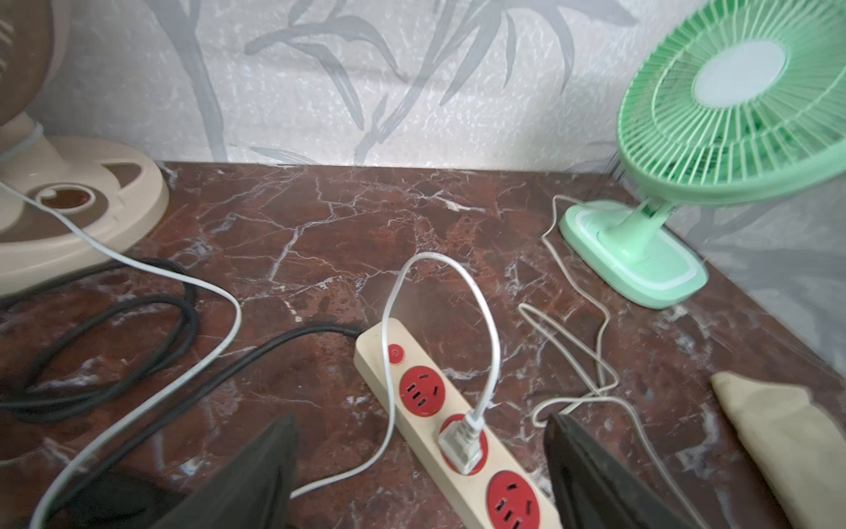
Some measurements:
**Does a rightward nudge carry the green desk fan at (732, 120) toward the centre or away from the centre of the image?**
away from the centre

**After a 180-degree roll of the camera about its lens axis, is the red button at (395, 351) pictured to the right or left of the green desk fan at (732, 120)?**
right

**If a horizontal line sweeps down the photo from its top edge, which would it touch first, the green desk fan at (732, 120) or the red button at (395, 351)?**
the green desk fan

